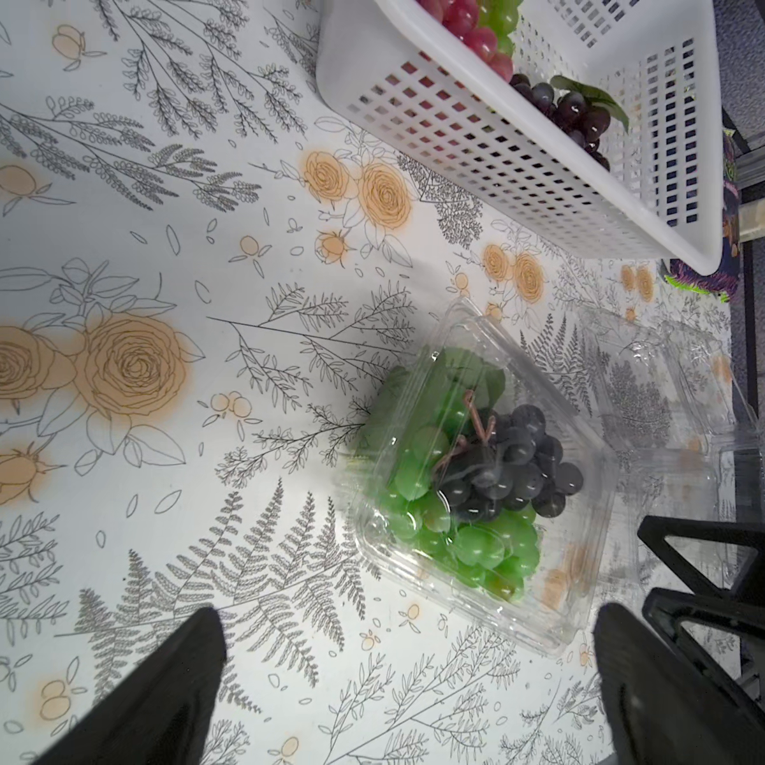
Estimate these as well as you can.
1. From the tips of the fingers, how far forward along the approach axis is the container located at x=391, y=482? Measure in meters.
0.100
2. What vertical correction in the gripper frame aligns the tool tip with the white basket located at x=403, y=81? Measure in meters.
up: 0.114
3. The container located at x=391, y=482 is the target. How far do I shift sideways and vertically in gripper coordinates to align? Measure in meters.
left: 0.006 / down: 0.045
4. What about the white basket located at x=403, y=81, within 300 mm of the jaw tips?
yes
